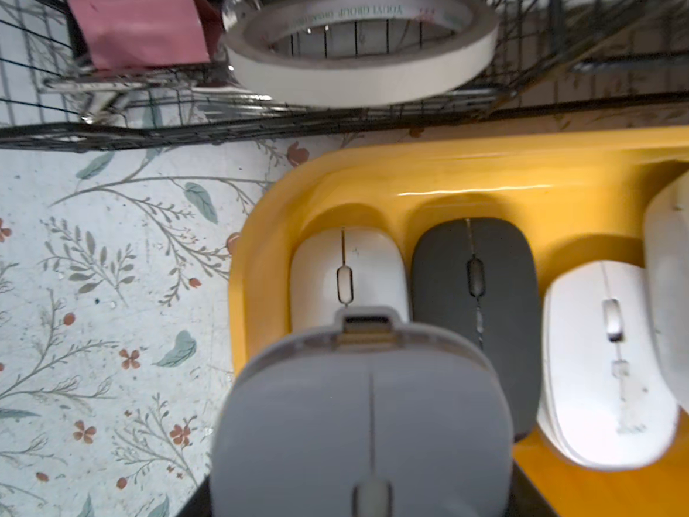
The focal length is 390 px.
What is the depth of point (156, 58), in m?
0.158
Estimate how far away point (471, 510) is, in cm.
6.3
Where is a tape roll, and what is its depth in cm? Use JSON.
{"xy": [372, 81], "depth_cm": 10.3}
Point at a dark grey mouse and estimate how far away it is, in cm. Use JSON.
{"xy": [473, 283], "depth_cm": 17.2}
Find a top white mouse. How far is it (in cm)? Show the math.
Position in the image: (349, 268)
Edge pixels: (289, 282), (405, 271)
Span in the image = √((405 − 289)² + (282 − 271)²) = 117 px
Physical span ≈ 5.3 cm
Distance = focal length × physical span ÷ span in the image = 390 × 5.3 ÷ 117 = 17.7 cm
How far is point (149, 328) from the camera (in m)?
0.214
